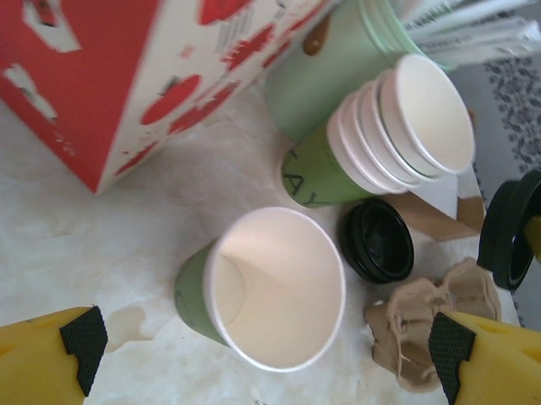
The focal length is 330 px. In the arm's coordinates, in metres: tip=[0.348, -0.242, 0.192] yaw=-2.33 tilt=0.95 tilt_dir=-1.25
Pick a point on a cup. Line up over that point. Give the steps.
Cup: pixel (262, 291)
Going straight down, the gripper lands at: (126, 323)
Error right in the image ~ 0.094 m
Error up in the image ~ 0.026 m
Image right, in the arm's axes = (cos(yaw), sin(yaw)) = (cos(-2.33), sin(-2.33)) = (-0.688, -0.725)
Image up, in the arm's axes = (-sin(yaw), cos(yaw)) = (0.725, -0.688)
Move = error right * image right + error up * image up = 0.094 * (-0.688, -0.725) + 0.026 * (0.725, -0.688) = (-0.046, -0.086) m
New position = tip + move = (0.348, -0.242) + (-0.046, -0.086) = (0.302, -0.328) m
Length of the move = sqrt((-0.046)**2 + (-0.086)**2) = 0.098 m
Lined up before moving (within 0.02 m)? 0.098 >= 0.02, so no
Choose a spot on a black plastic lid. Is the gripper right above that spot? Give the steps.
Black plastic lid: pixel (374, 238)
Going straight down, the gripper lands at: (126, 323)
Error right in the image ~ 0.241 m
Error up in the image ~ 0.091 m
Image right, in the arm's axes = (cos(yaw), sin(yaw)) = (cos(-2.33), sin(-2.33)) = (-0.688, -0.725)
Image up, in the arm's axes = (-sin(yaw), cos(yaw)) = (0.725, -0.688)
Move = error right * image right + error up * image up = 0.241 * (-0.688, -0.725) + 0.091 * (0.725, -0.688) = (-0.100, -0.237) m
New position = tip + move = (0.348, -0.242) + (-0.100, -0.237) = (0.248, -0.479) m
Length of the move = sqrt((-0.100)**2 + (-0.237)**2) = 0.257 m
Lined up (within 0.02 m)? 0.257 >= 0.02, so no
